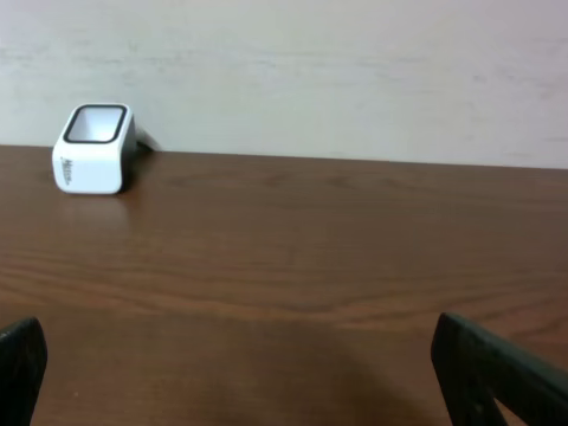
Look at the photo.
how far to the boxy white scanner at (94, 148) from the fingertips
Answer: 0.426m.
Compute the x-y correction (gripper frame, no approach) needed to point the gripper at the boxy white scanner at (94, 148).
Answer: 0.174m left / 0.053m down.
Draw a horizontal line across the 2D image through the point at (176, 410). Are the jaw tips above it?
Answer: Yes.
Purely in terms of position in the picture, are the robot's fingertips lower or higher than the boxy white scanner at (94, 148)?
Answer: Lower.
